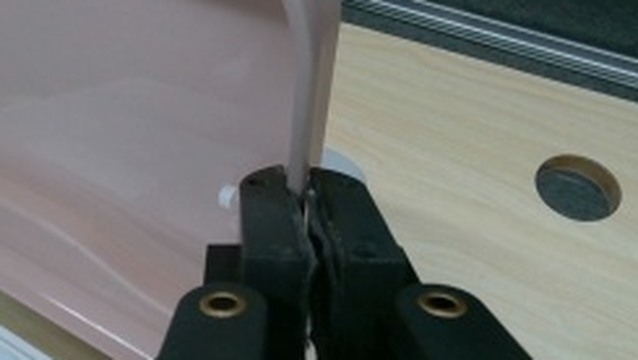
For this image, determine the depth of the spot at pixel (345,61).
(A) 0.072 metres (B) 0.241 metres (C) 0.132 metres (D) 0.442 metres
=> D
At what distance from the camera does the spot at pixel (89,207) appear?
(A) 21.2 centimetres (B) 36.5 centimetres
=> A
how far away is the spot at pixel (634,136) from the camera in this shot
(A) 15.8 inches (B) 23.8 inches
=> A
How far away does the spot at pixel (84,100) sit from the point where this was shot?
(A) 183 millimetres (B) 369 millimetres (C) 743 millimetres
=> A
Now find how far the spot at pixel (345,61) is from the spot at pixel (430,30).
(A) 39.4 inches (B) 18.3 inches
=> A
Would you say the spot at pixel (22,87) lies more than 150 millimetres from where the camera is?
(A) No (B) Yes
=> B
